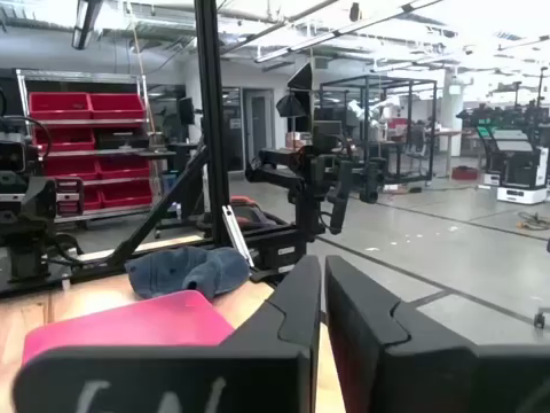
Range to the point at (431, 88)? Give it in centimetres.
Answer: 519cm
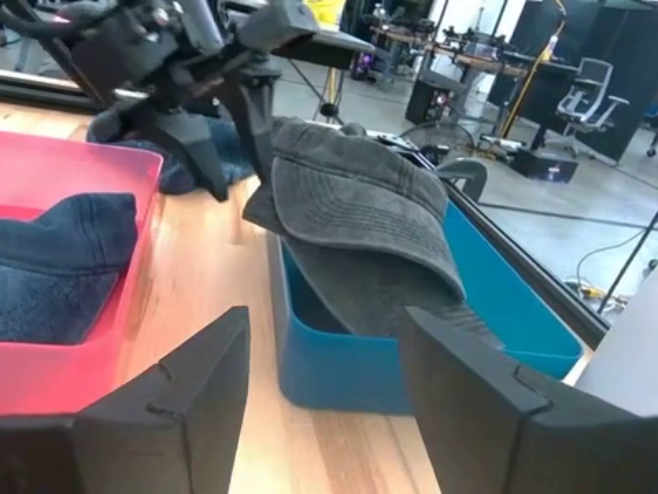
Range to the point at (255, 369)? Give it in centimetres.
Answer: 29cm
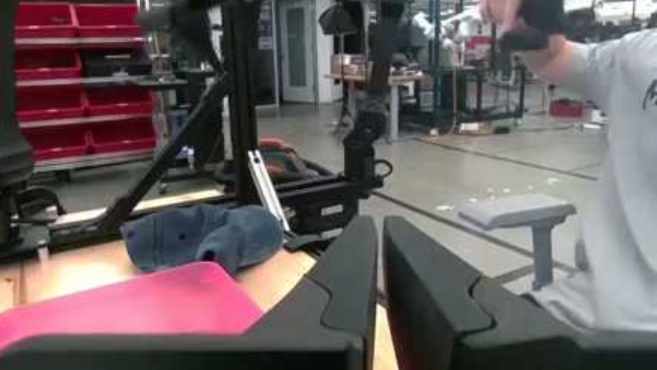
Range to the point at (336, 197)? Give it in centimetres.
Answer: 92cm
